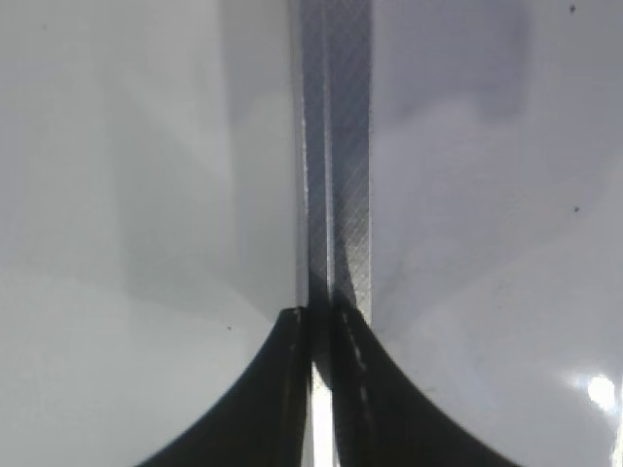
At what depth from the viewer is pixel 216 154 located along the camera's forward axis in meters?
0.116

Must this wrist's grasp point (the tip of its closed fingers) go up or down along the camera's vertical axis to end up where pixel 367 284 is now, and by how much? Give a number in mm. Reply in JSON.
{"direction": "up", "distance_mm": 19}

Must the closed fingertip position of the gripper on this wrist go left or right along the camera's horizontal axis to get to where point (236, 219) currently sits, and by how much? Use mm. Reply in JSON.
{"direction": "left", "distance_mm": 22}

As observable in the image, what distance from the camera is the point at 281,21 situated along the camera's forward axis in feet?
0.353

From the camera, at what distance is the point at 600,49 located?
0.116 metres

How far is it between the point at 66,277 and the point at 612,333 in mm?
141

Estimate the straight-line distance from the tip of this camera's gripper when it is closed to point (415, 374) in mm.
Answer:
25

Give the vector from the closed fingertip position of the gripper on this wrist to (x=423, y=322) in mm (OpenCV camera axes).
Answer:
(25, -9, 1)

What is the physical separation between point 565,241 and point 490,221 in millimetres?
21

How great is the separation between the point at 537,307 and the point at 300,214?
0.065 m

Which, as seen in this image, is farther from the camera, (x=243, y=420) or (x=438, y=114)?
(x=438, y=114)

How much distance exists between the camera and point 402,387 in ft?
0.267

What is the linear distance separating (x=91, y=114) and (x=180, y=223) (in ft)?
0.105

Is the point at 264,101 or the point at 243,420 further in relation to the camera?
the point at 264,101

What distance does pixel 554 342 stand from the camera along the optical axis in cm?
12.6

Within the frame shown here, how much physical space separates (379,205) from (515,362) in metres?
0.058

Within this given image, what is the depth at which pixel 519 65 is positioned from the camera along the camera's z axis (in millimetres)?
109

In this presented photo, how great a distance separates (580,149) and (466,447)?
0.081 m

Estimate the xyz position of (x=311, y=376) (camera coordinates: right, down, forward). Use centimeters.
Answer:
(0.0, 3.9, 11.8)

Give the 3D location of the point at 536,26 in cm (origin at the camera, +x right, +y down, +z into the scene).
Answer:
(5.3, -4.5, 11.3)

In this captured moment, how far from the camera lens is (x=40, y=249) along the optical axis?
0.382 feet

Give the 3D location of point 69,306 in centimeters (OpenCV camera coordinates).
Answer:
(-6.1, 2.2, 12.1)

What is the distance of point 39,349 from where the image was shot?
123 millimetres

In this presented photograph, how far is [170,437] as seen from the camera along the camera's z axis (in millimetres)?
135

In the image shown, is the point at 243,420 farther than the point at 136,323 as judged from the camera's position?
No
